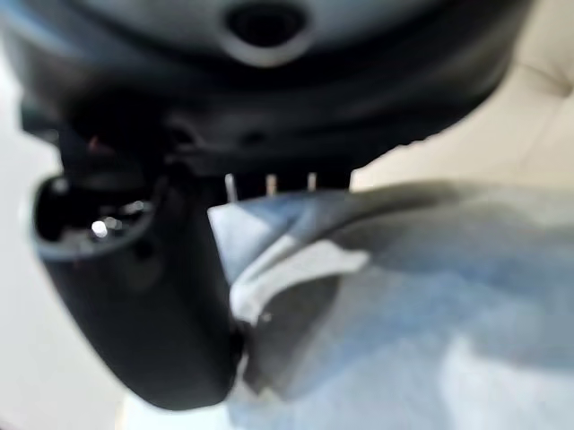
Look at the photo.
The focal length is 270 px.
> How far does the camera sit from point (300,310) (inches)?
3.7 in
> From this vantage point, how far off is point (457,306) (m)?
0.093 m
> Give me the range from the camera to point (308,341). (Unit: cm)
8.9 cm
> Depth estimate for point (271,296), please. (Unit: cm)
9.6 cm
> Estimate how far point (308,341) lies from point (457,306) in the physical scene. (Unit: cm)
5.3 cm
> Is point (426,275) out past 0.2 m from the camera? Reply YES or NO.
NO
